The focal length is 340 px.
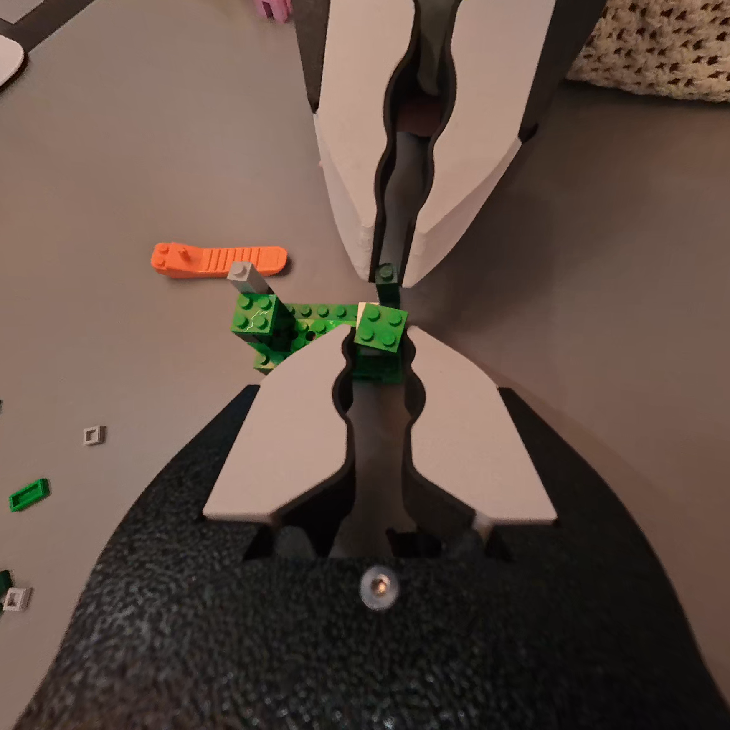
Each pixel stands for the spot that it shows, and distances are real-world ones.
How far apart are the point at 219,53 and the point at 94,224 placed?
0.156 metres

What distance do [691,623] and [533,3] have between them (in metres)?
0.204

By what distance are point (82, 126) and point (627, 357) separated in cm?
36.6

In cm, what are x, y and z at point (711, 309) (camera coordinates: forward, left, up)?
(14.2, -15.3, 2.5)

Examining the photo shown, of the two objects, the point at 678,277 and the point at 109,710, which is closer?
the point at 109,710

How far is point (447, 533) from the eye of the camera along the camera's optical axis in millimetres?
71

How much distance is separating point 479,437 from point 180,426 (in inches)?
5.65

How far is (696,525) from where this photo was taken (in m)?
0.123

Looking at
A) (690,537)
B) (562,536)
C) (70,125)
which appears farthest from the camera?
(70,125)

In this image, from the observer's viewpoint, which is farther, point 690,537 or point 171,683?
point 690,537

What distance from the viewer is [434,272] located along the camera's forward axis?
6.59 inches

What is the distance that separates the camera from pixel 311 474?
72 mm

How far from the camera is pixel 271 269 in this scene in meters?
0.176

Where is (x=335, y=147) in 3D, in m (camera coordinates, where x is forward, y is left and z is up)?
(0.105, 0.009, 0.070)

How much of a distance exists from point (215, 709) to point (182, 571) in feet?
0.069

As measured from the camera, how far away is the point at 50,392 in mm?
180

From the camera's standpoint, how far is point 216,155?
21.2 cm

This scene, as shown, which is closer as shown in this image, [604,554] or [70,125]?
[604,554]

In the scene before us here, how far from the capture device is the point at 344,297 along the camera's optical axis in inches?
6.73

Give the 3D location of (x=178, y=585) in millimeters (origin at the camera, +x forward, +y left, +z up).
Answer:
(55, 29, -34)

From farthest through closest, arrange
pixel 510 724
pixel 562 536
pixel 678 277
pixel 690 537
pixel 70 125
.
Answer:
pixel 70 125, pixel 678 277, pixel 690 537, pixel 562 536, pixel 510 724

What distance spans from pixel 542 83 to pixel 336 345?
0.323 feet

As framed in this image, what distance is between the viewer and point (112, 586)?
5.5cm
